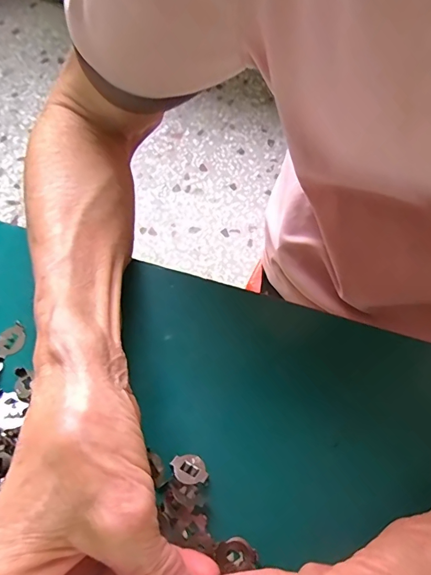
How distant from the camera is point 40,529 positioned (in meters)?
0.140

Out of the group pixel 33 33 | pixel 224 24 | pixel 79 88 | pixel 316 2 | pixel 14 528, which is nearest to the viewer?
pixel 14 528

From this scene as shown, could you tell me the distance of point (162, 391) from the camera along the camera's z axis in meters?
0.243

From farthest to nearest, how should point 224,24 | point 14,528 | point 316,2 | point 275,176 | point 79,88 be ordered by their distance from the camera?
point 275,176 → point 79,88 → point 224,24 → point 316,2 → point 14,528

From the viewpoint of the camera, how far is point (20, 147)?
1.309 meters

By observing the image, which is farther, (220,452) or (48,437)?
(220,452)

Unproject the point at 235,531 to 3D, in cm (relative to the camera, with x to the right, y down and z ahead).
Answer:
(1.1, 13.2, 21.0)

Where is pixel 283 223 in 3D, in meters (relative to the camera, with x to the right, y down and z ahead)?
(0.065, -0.059, 0.386)

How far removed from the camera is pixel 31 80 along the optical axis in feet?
4.679

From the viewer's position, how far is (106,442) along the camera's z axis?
154 millimetres

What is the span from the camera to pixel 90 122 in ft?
0.941

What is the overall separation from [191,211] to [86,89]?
35.63 inches

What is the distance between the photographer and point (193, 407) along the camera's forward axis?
24.3 cm

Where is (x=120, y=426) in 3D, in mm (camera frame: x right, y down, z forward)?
(-37, 55, 161)

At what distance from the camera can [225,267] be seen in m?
1.100

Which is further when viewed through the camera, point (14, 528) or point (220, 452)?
point (220, 452)

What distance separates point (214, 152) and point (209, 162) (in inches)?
1.27

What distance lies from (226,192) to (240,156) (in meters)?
0.140

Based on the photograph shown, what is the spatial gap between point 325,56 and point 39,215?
172 mm

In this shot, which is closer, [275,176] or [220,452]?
[220,452]

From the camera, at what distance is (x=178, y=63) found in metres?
0.250

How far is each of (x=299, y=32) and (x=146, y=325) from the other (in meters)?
0.177

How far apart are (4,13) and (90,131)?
5.137ft
